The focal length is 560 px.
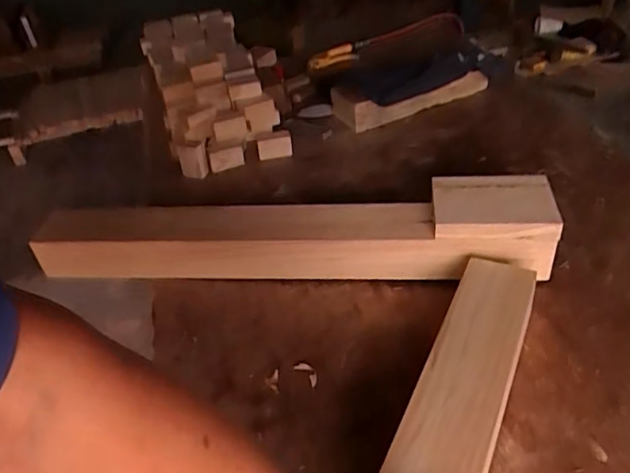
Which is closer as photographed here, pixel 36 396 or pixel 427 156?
pixel 36 396

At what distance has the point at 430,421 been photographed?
0.525 m

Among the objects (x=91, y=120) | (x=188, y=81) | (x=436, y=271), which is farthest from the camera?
(x=91, y=120)

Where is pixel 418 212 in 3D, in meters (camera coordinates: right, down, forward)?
(0.142, -0.033, 0.767)

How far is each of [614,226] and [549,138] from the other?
0.248 meters

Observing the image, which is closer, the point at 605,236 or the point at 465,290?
the point at 465,290

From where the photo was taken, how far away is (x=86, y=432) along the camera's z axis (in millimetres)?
261

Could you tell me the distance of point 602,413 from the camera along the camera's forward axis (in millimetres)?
604

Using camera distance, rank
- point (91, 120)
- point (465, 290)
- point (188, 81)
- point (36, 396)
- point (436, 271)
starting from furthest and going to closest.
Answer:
1. point (91, 120)
2. point (188, 81)
3. point (436, 271)
4. point (465, 290)
5. point (36, 396)

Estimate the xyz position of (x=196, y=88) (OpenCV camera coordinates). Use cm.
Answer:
(-23.6, -29.4, 111.3)

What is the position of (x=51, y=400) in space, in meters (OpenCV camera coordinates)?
(-0.117, 0.072, 0.247)

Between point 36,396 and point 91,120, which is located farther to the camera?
point 91,120

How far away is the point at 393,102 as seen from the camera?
1.126m

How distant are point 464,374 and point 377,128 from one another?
681 millimetres

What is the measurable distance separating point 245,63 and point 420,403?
860mm

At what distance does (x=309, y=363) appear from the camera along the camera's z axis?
0.684m

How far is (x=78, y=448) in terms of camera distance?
0.262 m

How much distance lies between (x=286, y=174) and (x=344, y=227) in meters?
0.330

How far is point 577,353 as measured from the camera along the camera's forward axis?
0.670 m

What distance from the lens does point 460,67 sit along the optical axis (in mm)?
1173

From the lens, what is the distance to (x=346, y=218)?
78.5 centimetres

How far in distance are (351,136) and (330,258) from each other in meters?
0.419

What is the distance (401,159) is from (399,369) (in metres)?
0.484
